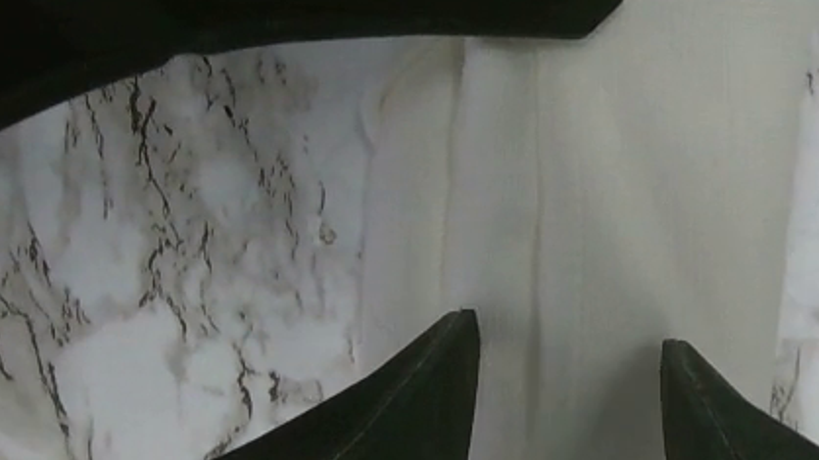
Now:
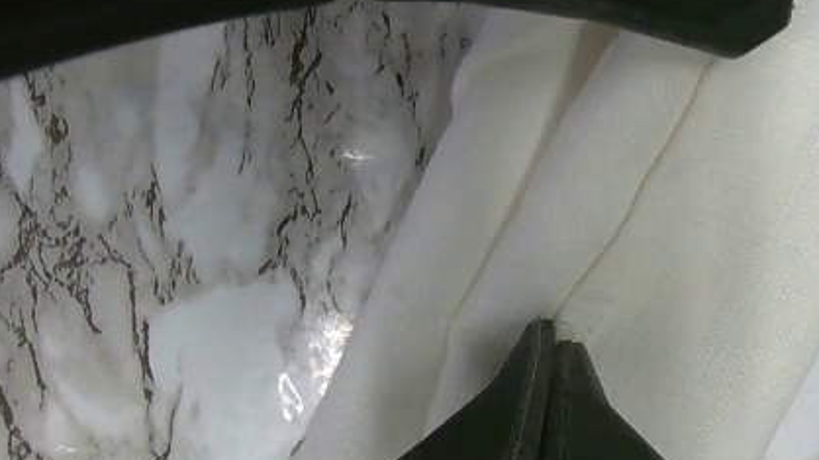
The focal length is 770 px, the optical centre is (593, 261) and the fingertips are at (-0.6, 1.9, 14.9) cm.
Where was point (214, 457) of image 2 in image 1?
out of view
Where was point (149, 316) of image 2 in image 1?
[52, 358]
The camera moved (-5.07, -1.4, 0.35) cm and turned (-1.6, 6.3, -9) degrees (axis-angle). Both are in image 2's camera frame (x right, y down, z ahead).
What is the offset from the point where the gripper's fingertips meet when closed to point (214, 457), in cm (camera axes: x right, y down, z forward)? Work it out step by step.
In image 1: out of view, so can't triangulate
Depth by eye ≈ 15.8 cm
Right of the camera = (x − centre x) × depth / focal length = (214 − 593) × 15.8 / 770 = -7.8 cm
Down from the camera = (y − centre y) × depth / focal length = (457 − 261) × 15.8 / 770 = 4.0 cm
Offset = (right, down, depth) − fingertips = (-7.8, 4.0, 15.8) − (-0.6, 1.9, 14.9) = (-7.2, 2.1, 0.9) cm
Between the fingers? no
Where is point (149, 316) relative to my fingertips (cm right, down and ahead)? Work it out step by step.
In image 1: (52, 358)
Lens distortion: small
Without the rotation = (52, 358) rotated by (1.6, -6.3, 9) degrees = (-92, 244)
Disparity in x = -92 − 149 = -241 px
Pixels from centre = -92 − 593 = -685 px
Depth = (focal length × move right − pixels from centre × move ahead) / disparity = (770 × (-5.07) − (-685) × 0.35) / (-241) = (-3903.9 − (-239.75)) / (-241) = -3664.15 / (-241) = 15.2 cm
Right of the camera = (x − centre x) × depth / focal length = (149 − 593) × 15.2 / 770 = -8.8 cm
Down from the camera = (y − centre y) × depth / focal length = (316 − 261) × 15.2 / 770 = 1.1 cm
Offset = (right, down, depth) − fingertips = (-8.8, 1.1, 15.2) − (-0.6, 1.9, 14.9) = (-8.2, -0.8, 0.3) cm
Between the fingers? no
